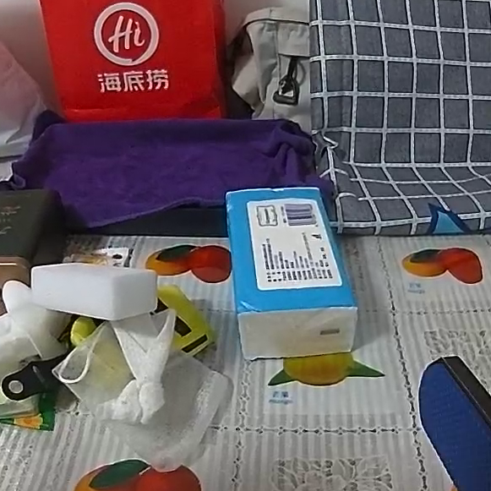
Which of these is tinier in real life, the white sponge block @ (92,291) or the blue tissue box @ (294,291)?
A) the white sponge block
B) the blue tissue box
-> A) the white sponge block
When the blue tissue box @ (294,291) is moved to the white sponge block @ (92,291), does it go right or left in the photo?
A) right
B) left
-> B) left
